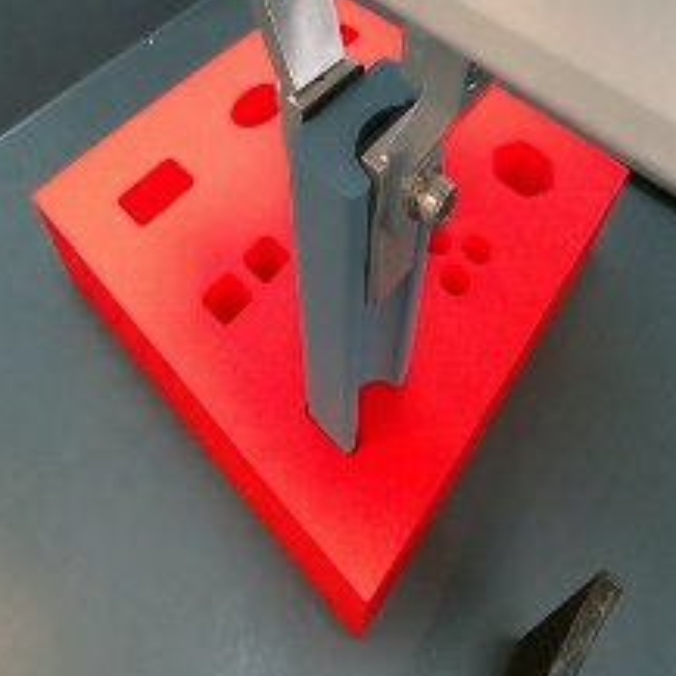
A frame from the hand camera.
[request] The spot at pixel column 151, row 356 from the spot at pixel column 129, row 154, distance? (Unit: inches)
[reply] 3.7 inches
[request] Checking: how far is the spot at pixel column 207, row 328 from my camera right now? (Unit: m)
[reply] 0.212 metres
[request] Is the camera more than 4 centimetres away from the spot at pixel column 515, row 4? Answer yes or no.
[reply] yes
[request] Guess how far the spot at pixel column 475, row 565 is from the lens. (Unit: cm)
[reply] 21.9 centimetres
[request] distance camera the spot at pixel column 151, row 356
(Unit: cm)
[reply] 22.5 centimetres
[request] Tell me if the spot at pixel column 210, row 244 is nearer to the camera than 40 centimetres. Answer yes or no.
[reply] yes
